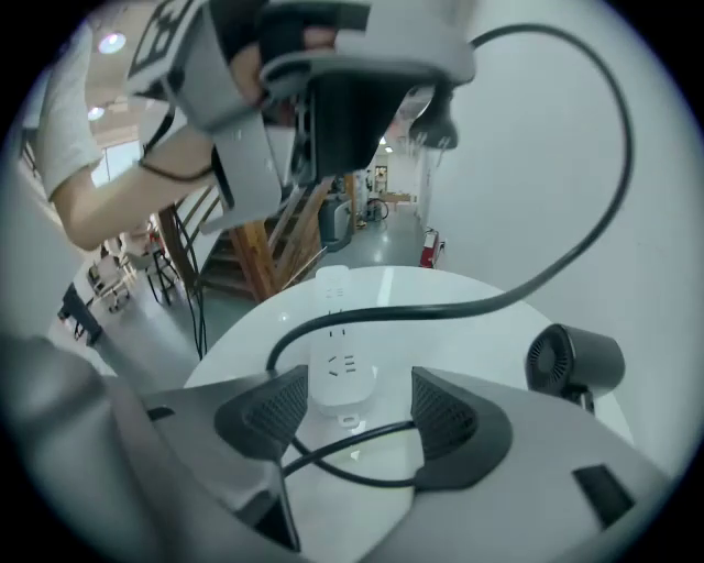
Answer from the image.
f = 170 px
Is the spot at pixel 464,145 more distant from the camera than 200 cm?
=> Nope.
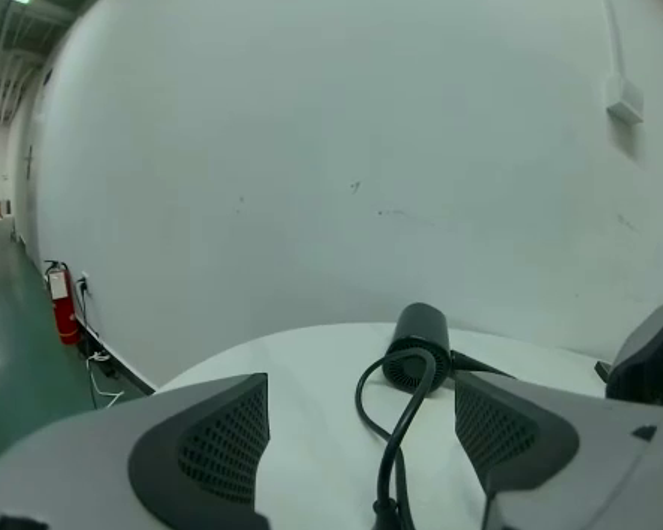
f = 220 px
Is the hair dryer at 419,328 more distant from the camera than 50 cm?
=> Nope.
